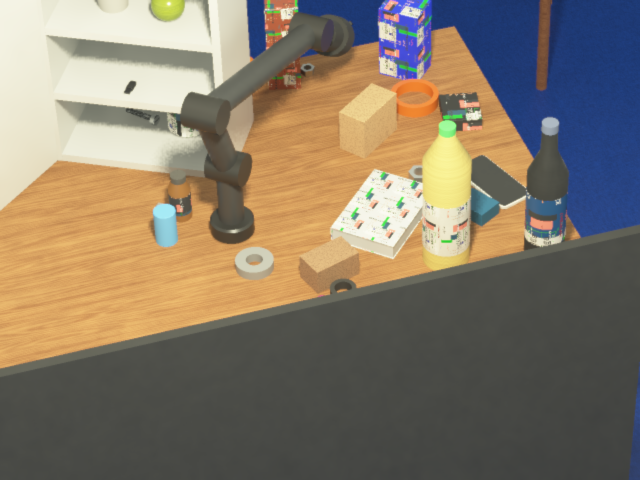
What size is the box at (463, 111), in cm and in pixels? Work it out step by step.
Actual size ≈ 8.0 cm
Edges: (440, 113), (480, 110)
Size in pixels = sqrt((480 - 440)^2 + (113 - 110)^2) = 40 px
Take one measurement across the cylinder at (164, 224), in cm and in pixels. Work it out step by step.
Actual size ≈ 8.1 cm
Edges: (163, 204), (167, 246)
Size in pixels = sqrt((167 - 163)^2 + (246 - 204)^2) = 42 px
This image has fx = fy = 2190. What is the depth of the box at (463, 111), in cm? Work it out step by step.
Distance = focal length * actual size / size in pixels = 2190 * 8.0 / 40 = 438.0 cm
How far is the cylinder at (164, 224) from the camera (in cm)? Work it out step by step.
Distance = focal length * actual size / size in pixels = 2190 * 8.1 / 42 = 422.4 cm
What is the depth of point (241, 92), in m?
3.948
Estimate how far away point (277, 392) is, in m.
3.753
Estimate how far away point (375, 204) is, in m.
4.159
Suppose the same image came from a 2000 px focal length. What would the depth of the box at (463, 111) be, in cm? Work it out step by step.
Distance = focal length * actual size / size in pixels = 2000 * 8.0 / 40 = 400.0 cm
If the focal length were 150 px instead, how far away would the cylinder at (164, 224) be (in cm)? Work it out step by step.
Distance = focal length * actual size / size in pixels = 150 * 8.1 / 42 = 28.9 cm
